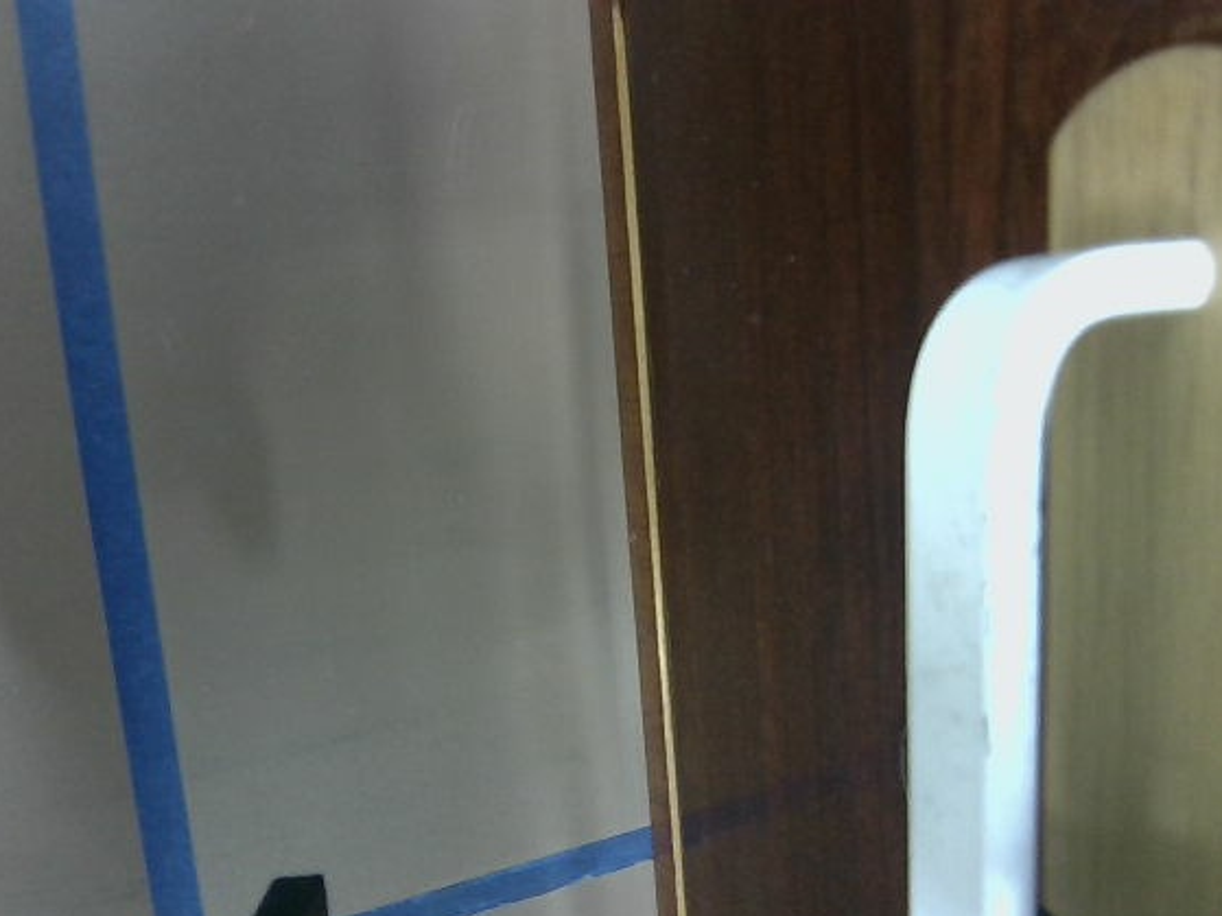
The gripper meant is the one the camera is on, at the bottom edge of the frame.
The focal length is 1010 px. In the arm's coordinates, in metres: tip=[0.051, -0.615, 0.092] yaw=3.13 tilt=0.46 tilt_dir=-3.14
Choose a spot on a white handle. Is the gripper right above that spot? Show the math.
White handle: pixel (1000, 339)
Spot straight below the gripper: (428, 728)
Offset right in the image ≈ 0.019 m
Offset up in the image ≈ 0.082 m
Image right, in the arm's axes = (cos(yaw), sin(yaw)) = (cos(3.13), sin(3.13)) = (-1.000, 0.012)
Image up, in the arm's axes = (-sin(yaw), cos(yaw)) = (-0.012, -1.000)
Move = offset right · image right + offset up · image up = 0.019 · (-1.000, 0.012) + 0.082 · (-0.012, -1.000) = (-0.020, -0.082) m
Target = tip + move = (0.051, -0.615) + (-0.020, -0.082) = (0.031, -0.697) m
Length of the move = √((-0.020)² + (-0.082)²) = 0.084 m
Lined up (within 0.02 m)? 0.084 ≥ 0.02, so no
